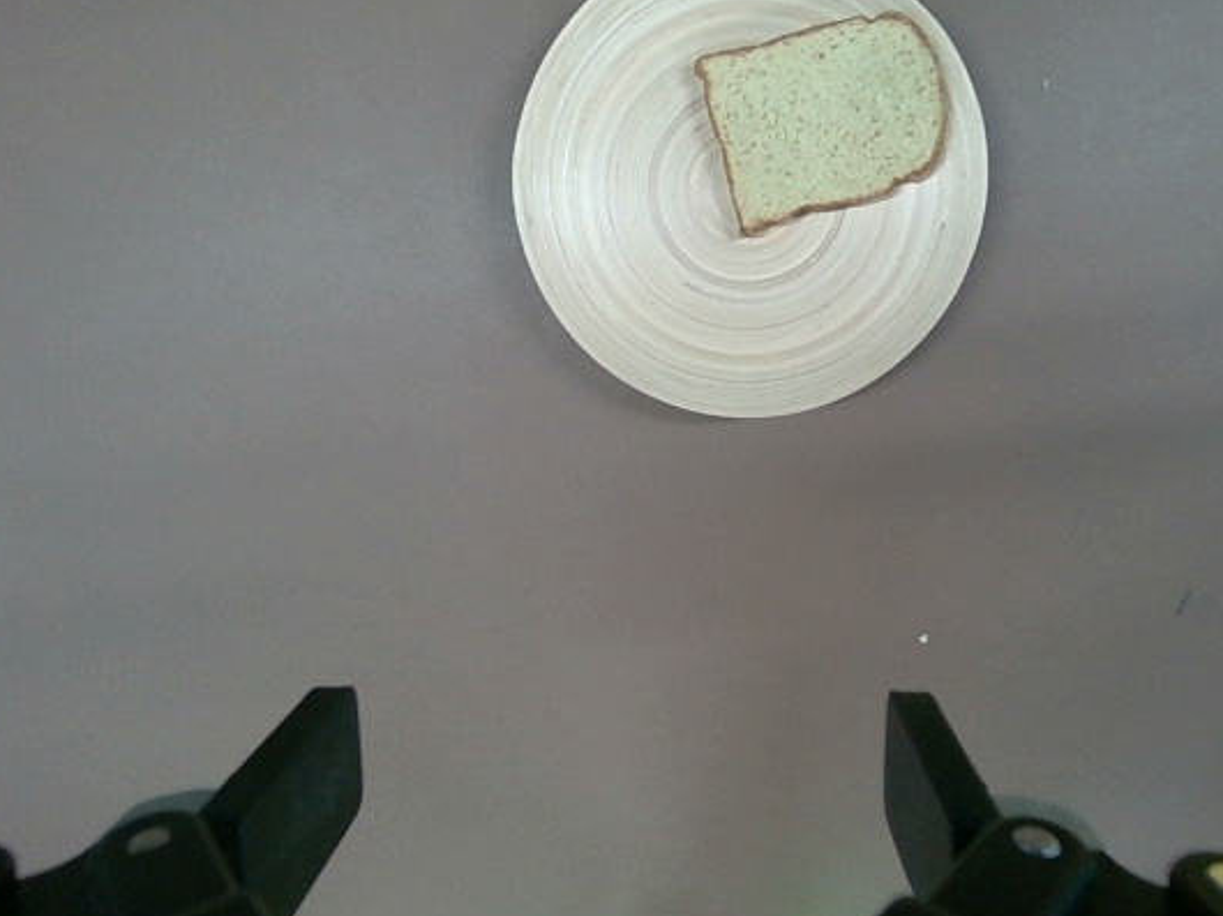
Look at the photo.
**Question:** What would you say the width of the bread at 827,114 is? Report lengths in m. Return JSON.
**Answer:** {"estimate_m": 0.142}

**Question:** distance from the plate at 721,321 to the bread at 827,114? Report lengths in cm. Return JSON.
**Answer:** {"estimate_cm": 15.0}

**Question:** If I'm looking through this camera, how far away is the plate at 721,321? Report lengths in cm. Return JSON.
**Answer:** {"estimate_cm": 60.9}

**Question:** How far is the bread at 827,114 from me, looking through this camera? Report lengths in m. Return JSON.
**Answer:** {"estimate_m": 0.564}

